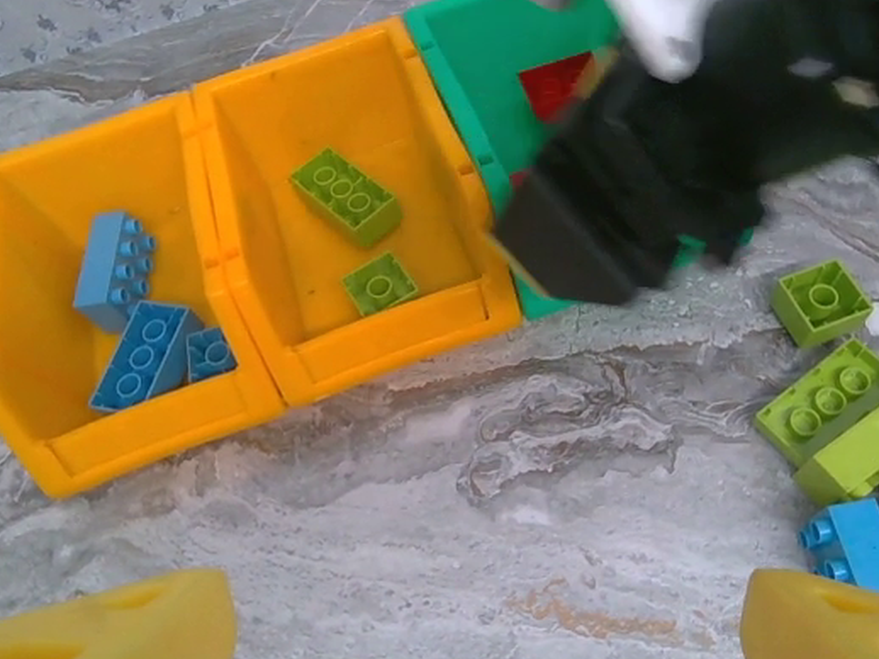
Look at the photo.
1. Is the orange plastic bin located at (353, 95) positioned to the left or right of the gripper in this frame?
left
2. Which one's closer to my fingers, the blue brick located at (847, 540) or the blue lego located at (116, 269)?
blue brick
3. Find the depth of the orange plastic bin located at (353, 95). Use meters.
0.383
